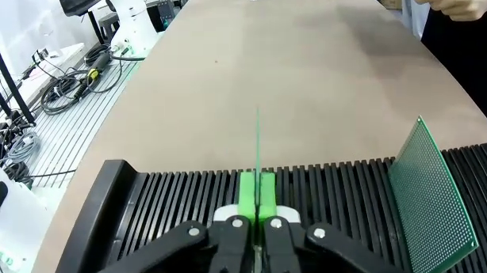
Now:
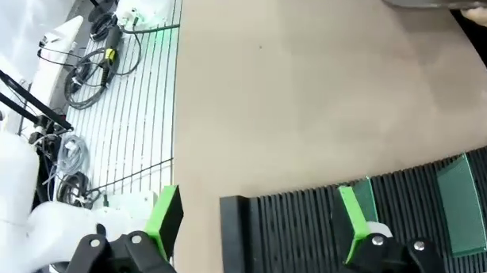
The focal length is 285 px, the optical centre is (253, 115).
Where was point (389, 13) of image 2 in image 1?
[353, 42]
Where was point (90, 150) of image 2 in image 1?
[41, 148]
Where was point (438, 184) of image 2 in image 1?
[390, 183]
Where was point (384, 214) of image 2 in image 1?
[301, 212]
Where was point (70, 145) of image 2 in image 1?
[27, 139]
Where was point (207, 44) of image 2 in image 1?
[169, 58]
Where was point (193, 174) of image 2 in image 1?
[103, 152]
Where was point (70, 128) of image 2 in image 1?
[33, 123]
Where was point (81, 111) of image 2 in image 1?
[50, 116]
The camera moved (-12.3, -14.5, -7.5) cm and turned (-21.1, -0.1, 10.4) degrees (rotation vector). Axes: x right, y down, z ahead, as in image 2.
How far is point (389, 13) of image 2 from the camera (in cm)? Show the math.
Same point in image 1: (353, 42)
Lens distortion: too large to triangulate
Depth by eye ≈ 50.0 cm
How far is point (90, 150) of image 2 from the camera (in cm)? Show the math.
Same point in image 1: (41, 148)
Lens distortion: too large to triangulate
Depth by eye ≈ 74.7 cm
